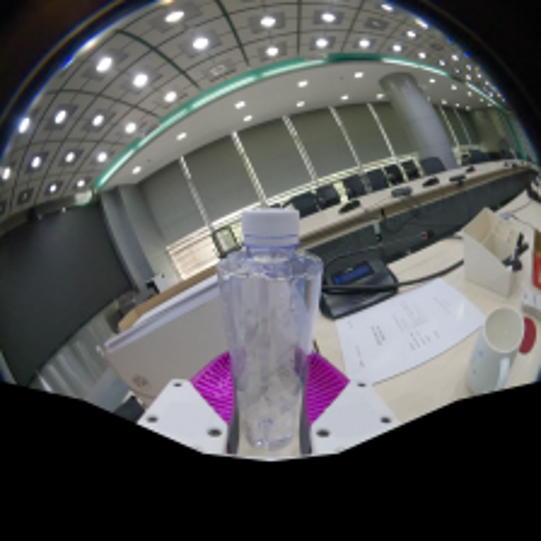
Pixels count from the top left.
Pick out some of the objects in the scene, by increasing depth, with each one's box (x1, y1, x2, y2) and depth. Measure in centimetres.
white paper sheet: [338, 280, 485, 384], 32.8 cm
black office chair: [420, 157, 447, 176], 225.5 cm
black office chair: [343, 174, 367, 200], 445.6 cm
black office chair: [401, 159, 420, 181], 452.0 cm
black office chair: [384, 164, 406, 186], 455.5 cm
black office chair: [290, 193, 319, 217], 457.6 cm
black office chair: [316, 186, 341, 210], 457.7 cm
black office chair: [367, 169, 389, 191], 457.9 cm

